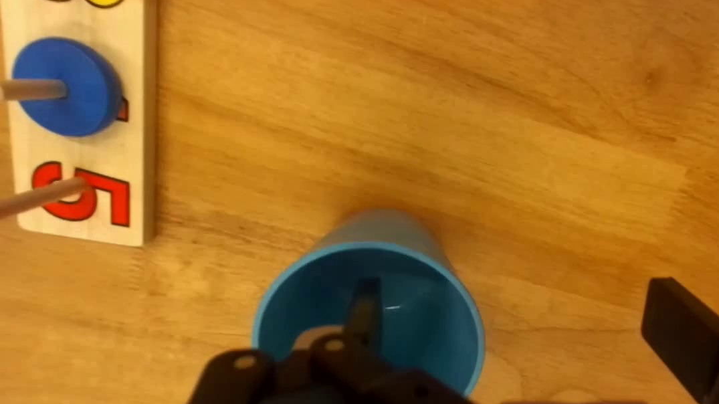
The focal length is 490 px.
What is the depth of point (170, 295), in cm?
24.9
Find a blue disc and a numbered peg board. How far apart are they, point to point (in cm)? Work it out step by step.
Blue disc: at (55, 59), depth ≈ 19.2 cm
Numbered peg board: at (105, 216), depth ≈ 22.3 cm
Gap in the image plane ≈ 6.0 cm
Depth gap = 22.3 - 19.2 = 3.1 cm
Distance = √(gap in the image plane² + depth gap²) = √(6.0² + 3.1²) = 6.8 cm
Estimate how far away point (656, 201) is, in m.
0.240
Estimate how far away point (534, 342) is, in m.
0.264
